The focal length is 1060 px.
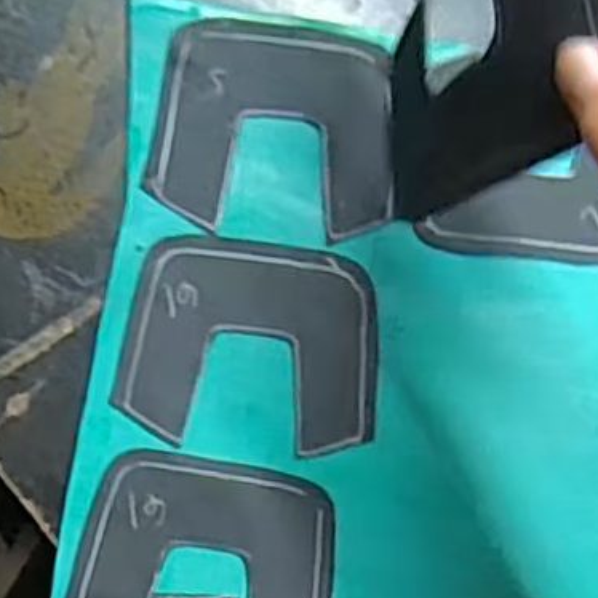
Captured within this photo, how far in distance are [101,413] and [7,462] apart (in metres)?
0.040

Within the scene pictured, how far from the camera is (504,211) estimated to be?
41.8cm

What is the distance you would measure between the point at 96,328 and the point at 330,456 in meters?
0.102

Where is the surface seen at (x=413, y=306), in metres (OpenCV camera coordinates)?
(0.044, 0.003, 0.415)

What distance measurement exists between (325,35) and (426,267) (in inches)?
3.84

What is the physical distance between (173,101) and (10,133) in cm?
6.2

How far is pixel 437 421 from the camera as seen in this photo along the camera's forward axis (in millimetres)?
416

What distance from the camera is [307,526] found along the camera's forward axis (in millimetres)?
406

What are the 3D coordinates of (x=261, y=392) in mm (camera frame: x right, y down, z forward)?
(-14, 36, 405)

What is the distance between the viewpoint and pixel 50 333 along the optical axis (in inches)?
15.50

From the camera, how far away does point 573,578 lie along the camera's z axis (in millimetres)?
420

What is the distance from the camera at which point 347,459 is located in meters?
0.409

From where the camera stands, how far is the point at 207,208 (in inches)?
15.93

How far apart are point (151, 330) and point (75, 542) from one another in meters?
0.085

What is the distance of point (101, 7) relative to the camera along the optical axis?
40.3 cm

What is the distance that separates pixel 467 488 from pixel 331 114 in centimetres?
15.6

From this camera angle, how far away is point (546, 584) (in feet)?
1.374

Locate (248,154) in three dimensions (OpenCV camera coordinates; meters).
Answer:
(-0.019, -0.055, 0.407)
